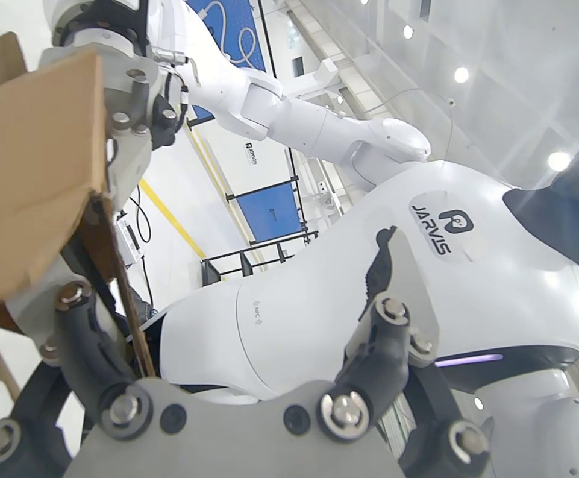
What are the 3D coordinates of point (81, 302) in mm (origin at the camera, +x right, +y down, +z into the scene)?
(-58, 19, 73)

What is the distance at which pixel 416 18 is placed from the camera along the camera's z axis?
4.14 meters

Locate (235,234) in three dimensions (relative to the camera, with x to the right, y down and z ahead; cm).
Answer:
(-78.2, -5.9, 419.7)

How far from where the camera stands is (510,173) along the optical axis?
13.510 ft

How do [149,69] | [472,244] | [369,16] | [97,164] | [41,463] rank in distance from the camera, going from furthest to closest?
[369,16] → [472,244] → [149,69] → [97,164] → [41,463]

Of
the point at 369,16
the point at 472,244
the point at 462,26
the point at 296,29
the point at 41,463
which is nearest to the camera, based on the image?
the point at 41,463

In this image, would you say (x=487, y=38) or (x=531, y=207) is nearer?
(x=531, y=207)

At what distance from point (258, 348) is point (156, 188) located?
1.88m

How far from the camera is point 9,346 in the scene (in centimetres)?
23.1

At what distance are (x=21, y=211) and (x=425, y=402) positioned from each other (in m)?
0.12

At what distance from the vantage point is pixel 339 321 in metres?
0.42

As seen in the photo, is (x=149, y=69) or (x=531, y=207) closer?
(x=149, y=69)

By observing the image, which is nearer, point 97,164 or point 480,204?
point 97,164

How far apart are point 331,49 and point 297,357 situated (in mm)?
6680

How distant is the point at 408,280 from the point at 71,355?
10.3 centimetres

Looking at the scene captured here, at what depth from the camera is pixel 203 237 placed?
278.4cm

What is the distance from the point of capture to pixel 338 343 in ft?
1.40

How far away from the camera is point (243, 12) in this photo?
2326mm

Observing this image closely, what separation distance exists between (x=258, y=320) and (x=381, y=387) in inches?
16.75

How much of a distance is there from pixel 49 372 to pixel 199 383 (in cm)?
47.0

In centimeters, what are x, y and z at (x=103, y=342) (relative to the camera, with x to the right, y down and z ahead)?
(-4.9, 2.8, 7.1)

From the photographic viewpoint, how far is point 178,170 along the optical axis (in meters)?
2.53

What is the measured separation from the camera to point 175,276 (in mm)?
1984
